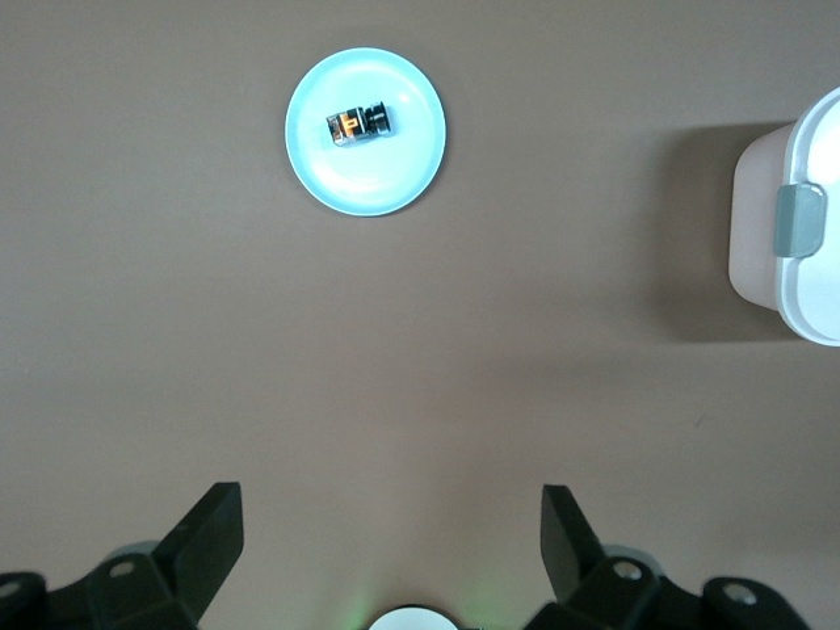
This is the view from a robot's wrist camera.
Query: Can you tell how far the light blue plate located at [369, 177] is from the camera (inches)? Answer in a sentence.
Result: The light blue plate located at [369, 177] appears at a camera distance of 24 inches.
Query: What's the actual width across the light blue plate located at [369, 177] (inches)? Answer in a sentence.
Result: Measured across, the light blue plate located at [369, 177] comes to 7 inches.
